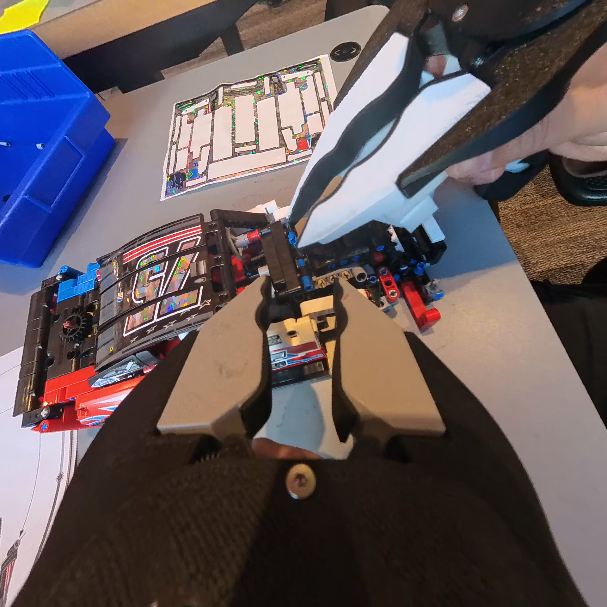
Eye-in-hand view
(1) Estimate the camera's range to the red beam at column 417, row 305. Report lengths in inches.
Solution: approximately 6.7 inches
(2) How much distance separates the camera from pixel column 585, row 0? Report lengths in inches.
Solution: approximately 2.9 inches
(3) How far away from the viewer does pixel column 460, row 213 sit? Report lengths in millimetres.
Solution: approximately 196 millimetres
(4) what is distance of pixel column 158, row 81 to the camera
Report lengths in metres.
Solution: approximately 0.357 metres
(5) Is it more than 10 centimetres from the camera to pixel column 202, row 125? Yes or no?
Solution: yes
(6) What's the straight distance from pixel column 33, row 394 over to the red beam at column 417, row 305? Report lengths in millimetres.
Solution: approximately 255 millimetres
